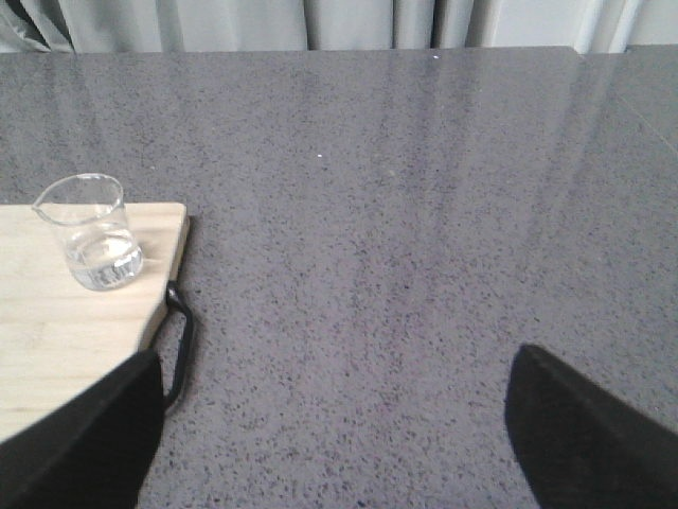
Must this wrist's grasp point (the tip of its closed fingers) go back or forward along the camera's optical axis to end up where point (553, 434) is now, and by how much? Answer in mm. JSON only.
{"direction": "back", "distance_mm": 20}

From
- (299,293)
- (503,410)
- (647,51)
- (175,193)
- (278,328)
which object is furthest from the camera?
(647,51)

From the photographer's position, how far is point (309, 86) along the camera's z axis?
60.5 centimetres

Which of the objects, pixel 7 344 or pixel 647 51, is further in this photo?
pixel 647 51

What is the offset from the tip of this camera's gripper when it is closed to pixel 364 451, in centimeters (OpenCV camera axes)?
(1.1, 8.1, 16.5)

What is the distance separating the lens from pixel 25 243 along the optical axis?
14.73 inches

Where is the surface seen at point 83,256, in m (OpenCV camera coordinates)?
(-0.160, 0.008, 0.322)

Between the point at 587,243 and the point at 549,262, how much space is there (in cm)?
4.2

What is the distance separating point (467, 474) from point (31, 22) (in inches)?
27.37

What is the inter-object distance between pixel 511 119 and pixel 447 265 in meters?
0.24

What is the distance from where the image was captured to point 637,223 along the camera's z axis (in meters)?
0.43

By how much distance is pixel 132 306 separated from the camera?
1.087 ft

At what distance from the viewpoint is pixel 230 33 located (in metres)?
0.67

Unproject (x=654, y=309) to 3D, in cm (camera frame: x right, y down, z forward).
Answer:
(21.4, 4.5, 36.1)

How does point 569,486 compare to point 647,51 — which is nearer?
point 569,486

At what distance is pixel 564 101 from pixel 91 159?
1.636 feet

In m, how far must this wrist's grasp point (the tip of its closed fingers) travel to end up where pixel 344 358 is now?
0.21

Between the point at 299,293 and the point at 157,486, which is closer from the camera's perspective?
the point at 157,486

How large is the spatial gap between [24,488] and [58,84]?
25.12 inches

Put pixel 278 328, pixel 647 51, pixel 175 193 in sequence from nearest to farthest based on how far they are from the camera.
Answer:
pixel 278 328 < pixel 175 193 < pixel 647 51

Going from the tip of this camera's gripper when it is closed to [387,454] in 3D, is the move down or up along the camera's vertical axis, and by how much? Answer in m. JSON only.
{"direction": "down", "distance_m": 0.082}

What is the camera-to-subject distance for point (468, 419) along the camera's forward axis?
0.975ft

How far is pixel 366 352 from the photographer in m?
0.33

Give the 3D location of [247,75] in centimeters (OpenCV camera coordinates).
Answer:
(-11.5, -20.0, 62.3)

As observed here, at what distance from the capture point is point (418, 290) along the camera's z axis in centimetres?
37.1

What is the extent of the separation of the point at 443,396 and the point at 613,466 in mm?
237

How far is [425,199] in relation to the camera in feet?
1.47
